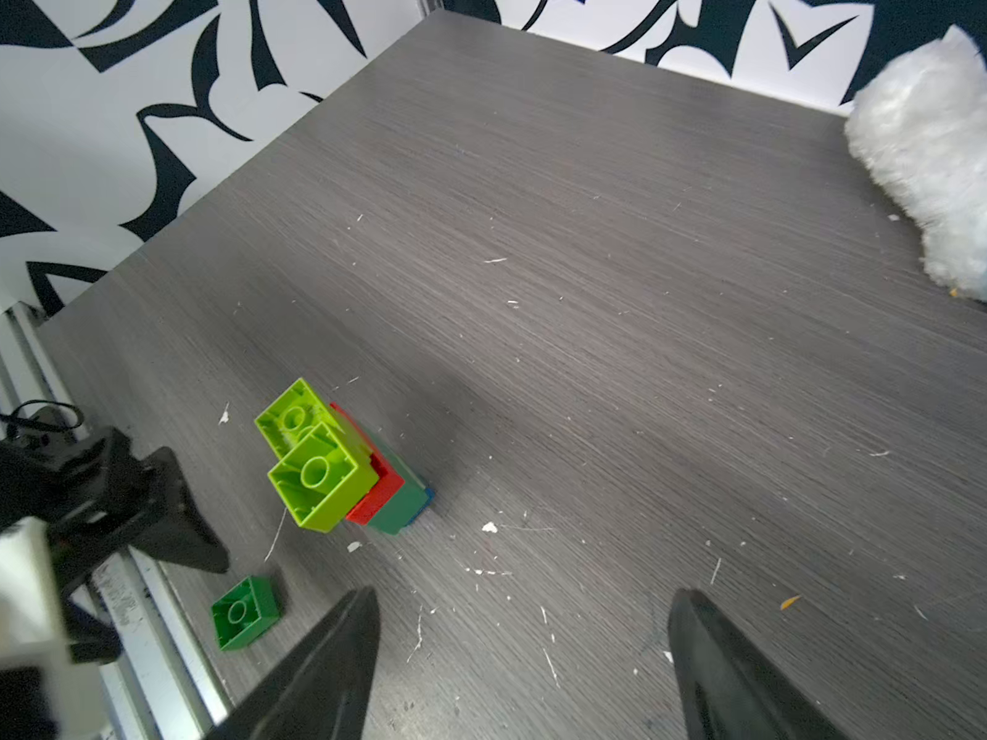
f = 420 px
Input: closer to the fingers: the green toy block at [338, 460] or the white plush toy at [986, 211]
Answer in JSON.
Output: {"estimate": "green toy block"}
